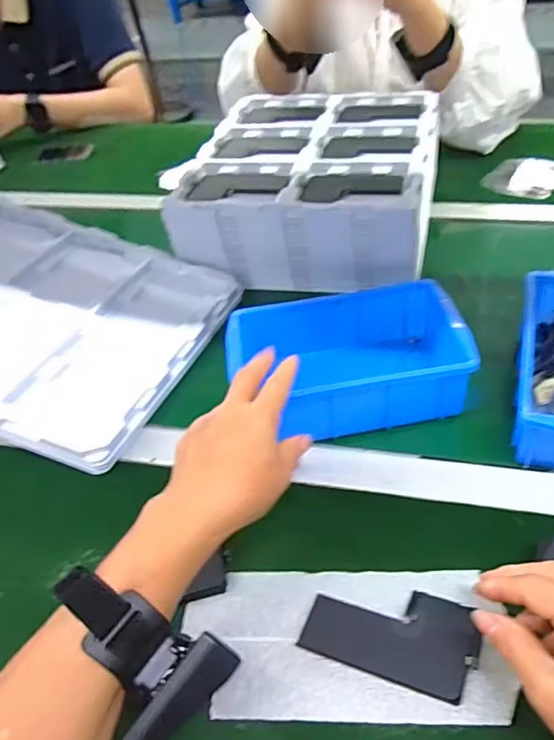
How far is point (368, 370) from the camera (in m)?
0.465
